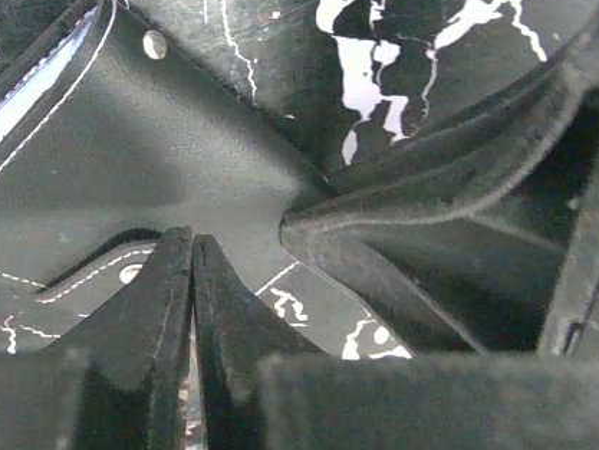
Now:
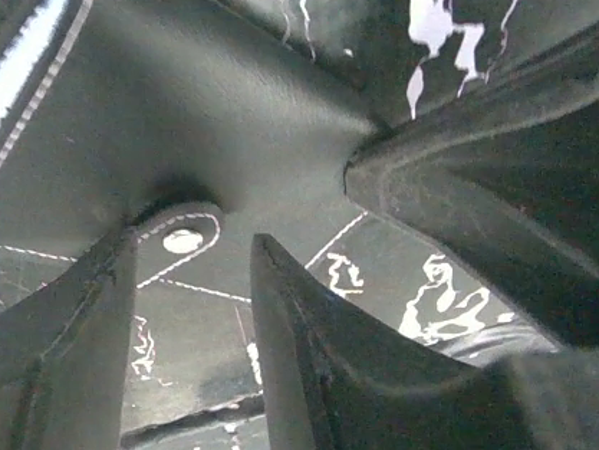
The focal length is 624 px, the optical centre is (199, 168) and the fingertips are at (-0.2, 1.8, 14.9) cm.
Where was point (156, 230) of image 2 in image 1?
[113, 262]
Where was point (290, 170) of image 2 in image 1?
[238, 217]
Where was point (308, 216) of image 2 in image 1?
[252, 257]
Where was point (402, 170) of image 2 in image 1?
[325, 234]
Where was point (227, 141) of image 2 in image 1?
[189, 185]
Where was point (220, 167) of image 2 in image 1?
[180, 207]
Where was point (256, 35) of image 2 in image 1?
[225, 96]
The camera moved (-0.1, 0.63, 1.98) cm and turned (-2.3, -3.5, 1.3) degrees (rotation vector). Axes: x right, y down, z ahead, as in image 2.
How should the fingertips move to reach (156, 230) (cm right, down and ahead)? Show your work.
Same point in image 1: (113, 262)
Lens distortion: small
Corrected for the turn = (113, 262) rotated by (2.3, 3.5, -1.3) degrees = (154, 237)
Parallax in y = 237 - 230 = 7 px, too small to triangulate
Estimated depth ≈ 14.8 cm
Right of the camera = (x - centre x) · depth / focal length = (156 - 199) · 14.8 / 624 = -1.0 cm
Down from the camera = (y - centre y) · depth / focal length = (230 - 168) · 14.8 / 624 = 1.5 cm
From the fingertips = (right, down, depth) - fingertips = (-1.0, 1.5, 14.8) - (-0.2, 1.8, 14.9) = (-0.8, -0.3, -0.1) cm
Would closing now pinch that exact spot? yes
